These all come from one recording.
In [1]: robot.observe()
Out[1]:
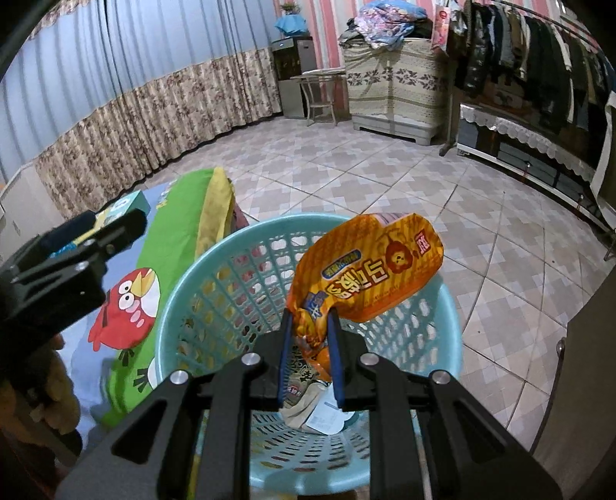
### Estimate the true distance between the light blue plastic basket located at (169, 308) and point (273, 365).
The segment joining the light blue plastic basket located at (169, 308) and point (273, 365) has a length of 16.0 cm.

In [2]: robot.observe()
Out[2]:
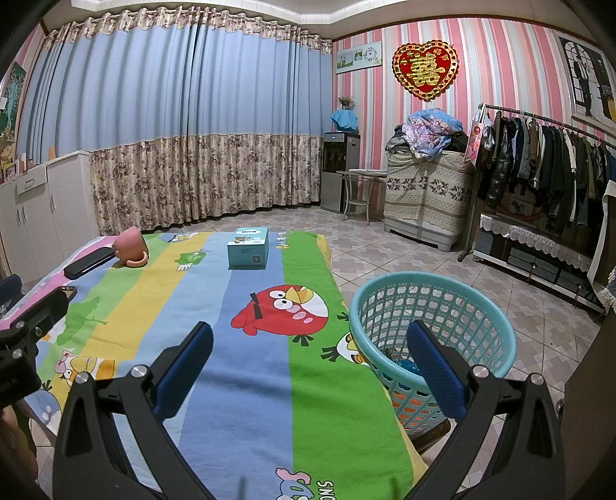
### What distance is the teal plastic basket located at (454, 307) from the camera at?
The distance from the camera to the teal plastic basket located at (454, 307) is 35.7 cm.

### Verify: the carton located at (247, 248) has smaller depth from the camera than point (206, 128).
Yep.

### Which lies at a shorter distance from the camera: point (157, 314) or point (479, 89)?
Of point (157, 314) and point (479, 89), nearest the camera position is point (157, 314).

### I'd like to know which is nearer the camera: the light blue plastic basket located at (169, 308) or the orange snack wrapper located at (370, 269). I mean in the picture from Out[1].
Of the light blue plastic basket located at (169, 308) and the orange snack wrapper located at (370, 269), nearest the camera position is the orange snack wrapper.

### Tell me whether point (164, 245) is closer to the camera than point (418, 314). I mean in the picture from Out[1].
Nope.

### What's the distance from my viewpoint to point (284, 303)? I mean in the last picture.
The estimated depth of point (284, 303) from the camera is 33.6 cm.

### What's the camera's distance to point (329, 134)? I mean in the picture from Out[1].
Point (329, 134) sits 187.5 cm from the camera.

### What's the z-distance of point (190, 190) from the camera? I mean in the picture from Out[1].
Point (190, 190) appears at a camera distance of 39.4 cm.

